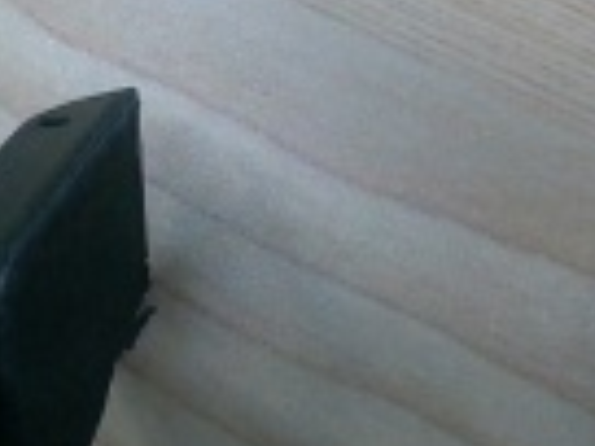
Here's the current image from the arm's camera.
[request] Looking at this photo, what's the depth of the spot at <461, 443>? A rough figure will do.
[reply] 102 mm
[request] How far away from the viewer does the spot at <41, 282> sit? A rough figure will do.
[reply] 71 mm
[request] does the spot at <352, 351> sit further than 70 mm away from the lens
Yes or no?
[reply] yes
[request] camera to the spot at <444, 24> distance pls
A rough figure will do.
[reply] 121 mm
[request] how far away is the spot at <177, 443> from the camera in this shot
A rough figure will do.
[reply] 104 mm
[request] How far is the spot at <277, 137> from me, looking through this camera? A rough figure will do.
[reply] 117 mm
